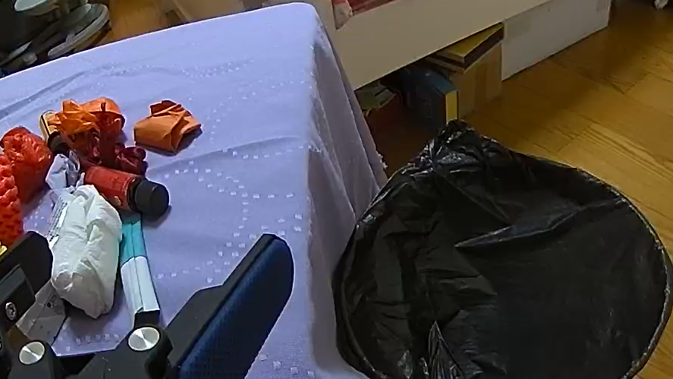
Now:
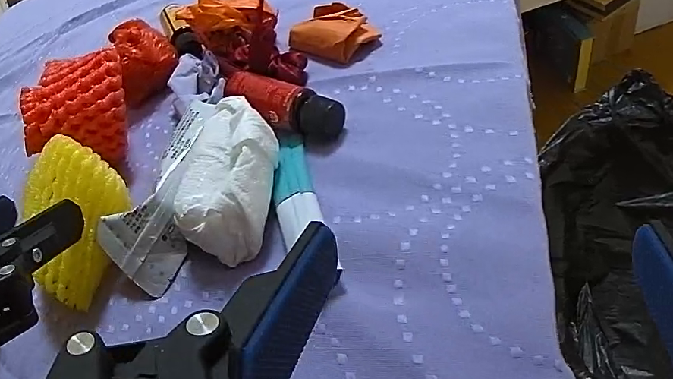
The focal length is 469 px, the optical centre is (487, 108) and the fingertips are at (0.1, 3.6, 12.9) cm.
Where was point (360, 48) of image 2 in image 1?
[184, 138]
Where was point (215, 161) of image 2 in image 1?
[75, 237]
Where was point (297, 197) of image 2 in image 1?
[132, 261]
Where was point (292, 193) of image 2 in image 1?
[129, 258]
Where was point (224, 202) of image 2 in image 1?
[83, 268]
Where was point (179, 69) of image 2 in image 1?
[53, 167]
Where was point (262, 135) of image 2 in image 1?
[107, 216]
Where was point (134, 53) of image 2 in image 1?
[18, 157]
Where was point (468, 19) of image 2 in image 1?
[270, 102]
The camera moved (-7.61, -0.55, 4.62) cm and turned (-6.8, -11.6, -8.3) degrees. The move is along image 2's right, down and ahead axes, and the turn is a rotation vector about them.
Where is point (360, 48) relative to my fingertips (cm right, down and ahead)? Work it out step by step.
Same point in image 1: (184, 138)
Lens distortion: too large to triangulate
Estimated depth ≈ 27.7 cm
Right of the camera ≈ -7.7 cm
Down from the camera ≈ -3.6 cm
From the fingertips = (right, down, depth) − fingertips = (-7.7, -3.6, 27.7) − (0.1, 3.6, 12.9) = (-7.8, -7.2, 14.8) cm
Would closing now pinch that exact spot? no
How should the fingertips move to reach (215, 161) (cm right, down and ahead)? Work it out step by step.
Same point in image 1: (75, 237)
Lens distortion: too large to triangulate
Estimated depth ≈ 16.7 cm
Right of the camera ≈ -11.1 cm
Down from the camera ≈ 2.1 cm
From the fingertips = (right, down, depth) − fingertips = (-11.1, 2.1, 16.7) − (0.1, 3.6, 12.9) = (-11.2, -1.5, 3.8) cm
Would closing now pinch that exact spot? no
